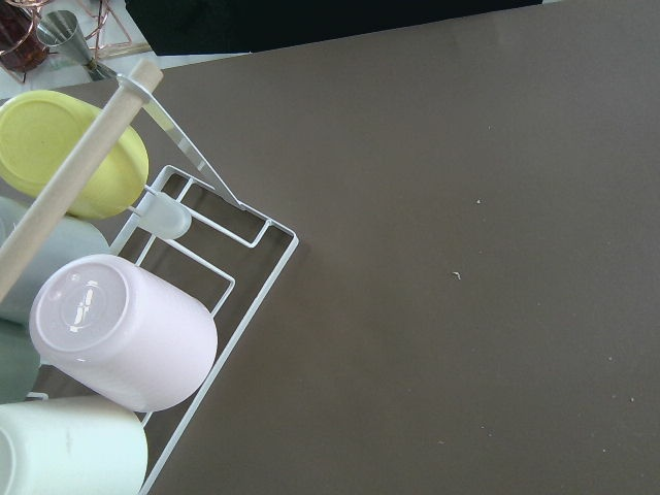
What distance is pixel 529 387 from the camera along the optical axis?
1.140ft

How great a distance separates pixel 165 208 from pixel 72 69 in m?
0.44

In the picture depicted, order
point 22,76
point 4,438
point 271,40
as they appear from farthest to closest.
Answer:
1. point 22,76
2. point 271,40
3. point 4,438

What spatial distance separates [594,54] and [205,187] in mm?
354

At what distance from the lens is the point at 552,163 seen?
1.283 ft

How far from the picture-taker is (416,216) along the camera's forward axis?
0.39m

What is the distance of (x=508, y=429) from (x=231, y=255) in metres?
0.25

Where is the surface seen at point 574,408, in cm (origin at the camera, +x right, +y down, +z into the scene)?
(17.4, 11.3, 34.1)

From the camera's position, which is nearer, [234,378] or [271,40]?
[234,378]

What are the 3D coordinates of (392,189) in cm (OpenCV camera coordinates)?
(5.1, -5.0, 39.7)

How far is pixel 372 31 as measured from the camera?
48.3 centimetres

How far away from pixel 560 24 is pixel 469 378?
0.32 meters

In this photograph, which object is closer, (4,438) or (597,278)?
(4,438)

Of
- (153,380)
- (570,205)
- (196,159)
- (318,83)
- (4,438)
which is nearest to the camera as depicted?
(4,438)

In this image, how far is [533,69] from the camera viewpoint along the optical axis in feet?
1.36

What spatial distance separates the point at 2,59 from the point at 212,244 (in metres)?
0.38

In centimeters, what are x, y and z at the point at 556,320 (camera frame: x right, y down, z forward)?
(16.9, 5.2, 35.8)

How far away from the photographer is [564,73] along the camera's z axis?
411mm

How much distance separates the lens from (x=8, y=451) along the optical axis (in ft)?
0.68

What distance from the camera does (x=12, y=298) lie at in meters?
0.26

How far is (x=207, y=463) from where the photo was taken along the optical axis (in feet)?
1.15

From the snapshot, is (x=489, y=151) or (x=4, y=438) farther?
(x=489, y=151)

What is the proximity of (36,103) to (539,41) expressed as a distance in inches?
15.51
